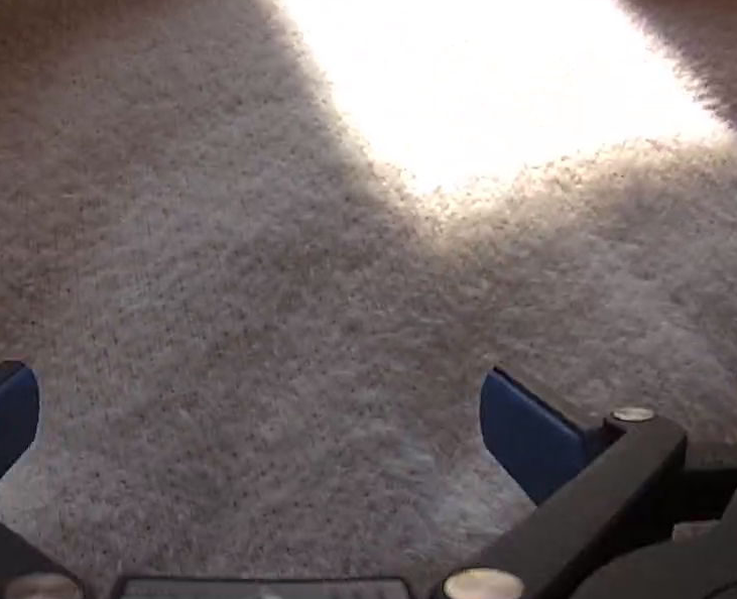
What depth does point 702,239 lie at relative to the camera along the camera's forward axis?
9.20 inches

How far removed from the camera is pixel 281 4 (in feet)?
0.822

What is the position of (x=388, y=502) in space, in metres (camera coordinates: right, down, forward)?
(0.006, 0.049, 0.178)

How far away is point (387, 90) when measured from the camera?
23.9 cm

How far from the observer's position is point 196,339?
0.187 m

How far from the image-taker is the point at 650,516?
89 millimetres

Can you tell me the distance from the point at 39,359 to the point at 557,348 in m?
0.138

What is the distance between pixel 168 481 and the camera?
0.561 ft

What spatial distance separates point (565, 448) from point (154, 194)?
13.9 centimetres

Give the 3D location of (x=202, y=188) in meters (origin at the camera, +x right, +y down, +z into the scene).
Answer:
(-0.047, -0.031, 0.208)

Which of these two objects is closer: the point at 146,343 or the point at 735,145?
the point at 146,343

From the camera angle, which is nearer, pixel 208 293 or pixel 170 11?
pixel 208 293

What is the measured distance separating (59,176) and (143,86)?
0.042 metres

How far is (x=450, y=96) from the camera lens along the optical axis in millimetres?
242

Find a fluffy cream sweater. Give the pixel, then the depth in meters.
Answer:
(271, 170), 0.215 meters

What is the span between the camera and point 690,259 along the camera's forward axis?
22.9cm

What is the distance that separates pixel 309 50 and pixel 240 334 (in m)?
0.106

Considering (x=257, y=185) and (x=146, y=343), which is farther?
(x=257, y=185)
